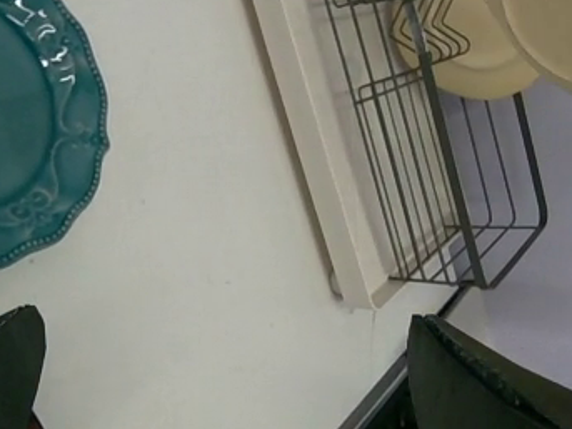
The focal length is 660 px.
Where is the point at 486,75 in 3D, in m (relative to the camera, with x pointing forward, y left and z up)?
(0.727, -0.216, 0.149)

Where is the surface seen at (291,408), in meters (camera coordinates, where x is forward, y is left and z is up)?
(0.596, -0.004, -0.179)

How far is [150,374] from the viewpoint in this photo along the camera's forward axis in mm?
472

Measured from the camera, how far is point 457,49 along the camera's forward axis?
2.392 ft

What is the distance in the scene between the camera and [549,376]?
95.5cm

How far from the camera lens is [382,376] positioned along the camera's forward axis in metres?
0.73

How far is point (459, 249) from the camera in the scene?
86.7 centimetres

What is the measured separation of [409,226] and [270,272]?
19.0 cm

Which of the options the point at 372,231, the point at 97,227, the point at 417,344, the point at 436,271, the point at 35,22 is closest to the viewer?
the point at 417,344

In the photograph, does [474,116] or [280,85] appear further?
[474,116]

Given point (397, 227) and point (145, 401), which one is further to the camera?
point (397, 227)

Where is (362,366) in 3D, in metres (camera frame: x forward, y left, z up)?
(0.704, -0.082, -0.164)

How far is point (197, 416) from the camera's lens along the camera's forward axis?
19.80 inches

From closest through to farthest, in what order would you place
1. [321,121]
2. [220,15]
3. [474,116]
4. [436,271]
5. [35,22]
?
[35,22] < [220,15] < [321,121] < [436,271] < [474,116]

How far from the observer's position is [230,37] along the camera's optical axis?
0.60 metres

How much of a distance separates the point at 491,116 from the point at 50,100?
1.991ft

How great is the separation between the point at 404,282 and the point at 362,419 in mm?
152

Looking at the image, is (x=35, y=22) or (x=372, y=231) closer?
(x=35, y=22)

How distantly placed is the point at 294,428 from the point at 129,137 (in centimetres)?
30.5

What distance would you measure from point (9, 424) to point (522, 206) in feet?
2.73

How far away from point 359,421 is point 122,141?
389mm

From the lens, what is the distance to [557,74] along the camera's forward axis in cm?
49.0

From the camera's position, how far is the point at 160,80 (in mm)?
524
